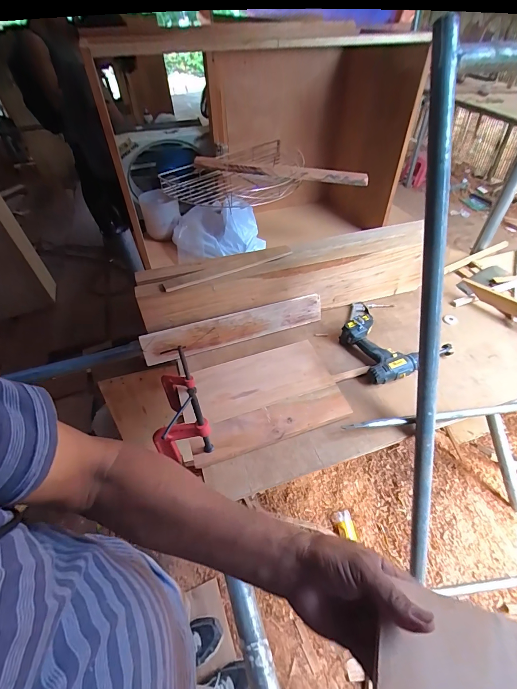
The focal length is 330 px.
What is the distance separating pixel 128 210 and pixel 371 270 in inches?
30.67

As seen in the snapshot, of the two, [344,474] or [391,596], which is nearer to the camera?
[391,596]

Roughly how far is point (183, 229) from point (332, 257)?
2.109 feet

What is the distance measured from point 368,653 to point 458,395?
27.93 inches

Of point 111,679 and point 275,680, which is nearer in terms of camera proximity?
point 111,679

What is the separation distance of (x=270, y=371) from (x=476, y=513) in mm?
977

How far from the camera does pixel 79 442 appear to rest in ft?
1.024

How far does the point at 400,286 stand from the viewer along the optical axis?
3.645 feet

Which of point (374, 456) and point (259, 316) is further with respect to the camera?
point (374, 456)

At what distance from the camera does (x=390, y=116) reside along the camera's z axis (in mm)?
1047

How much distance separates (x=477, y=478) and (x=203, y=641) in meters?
1.177

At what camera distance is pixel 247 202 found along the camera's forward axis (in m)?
1.108

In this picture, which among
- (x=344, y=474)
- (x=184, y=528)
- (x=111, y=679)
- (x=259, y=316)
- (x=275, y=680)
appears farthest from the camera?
(x=344, y=474)

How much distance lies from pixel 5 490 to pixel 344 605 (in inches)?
11.50

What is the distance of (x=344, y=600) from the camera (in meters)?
0.287

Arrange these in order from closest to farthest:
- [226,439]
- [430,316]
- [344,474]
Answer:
1. [430,316]
2. [226,439]
3. [344,474]

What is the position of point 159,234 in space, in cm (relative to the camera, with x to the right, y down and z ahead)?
(-43.7, -48.2, 144.2)

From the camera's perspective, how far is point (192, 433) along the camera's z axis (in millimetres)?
676

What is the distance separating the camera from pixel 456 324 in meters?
1.038

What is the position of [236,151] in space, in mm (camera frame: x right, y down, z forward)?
(-86, -756, 1283)

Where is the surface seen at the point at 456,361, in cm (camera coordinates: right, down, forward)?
(55.9, 4.9, 92.5)

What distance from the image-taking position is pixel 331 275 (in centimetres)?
98.0

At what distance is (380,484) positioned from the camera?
134.0cm
